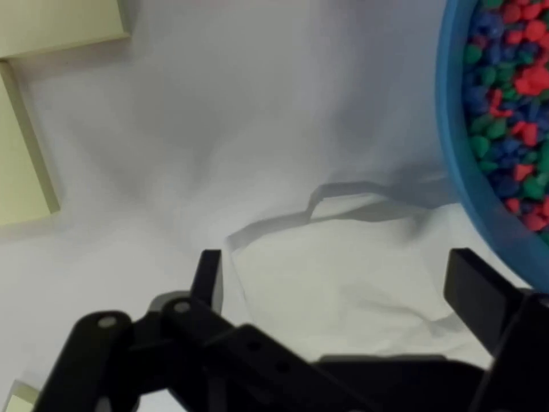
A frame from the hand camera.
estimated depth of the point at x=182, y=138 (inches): 8.0
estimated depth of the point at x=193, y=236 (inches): 8.6
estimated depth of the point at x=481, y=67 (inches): 5.7
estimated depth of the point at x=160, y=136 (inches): 8.1
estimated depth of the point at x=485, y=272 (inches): 5.5
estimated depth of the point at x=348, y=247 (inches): 8.3
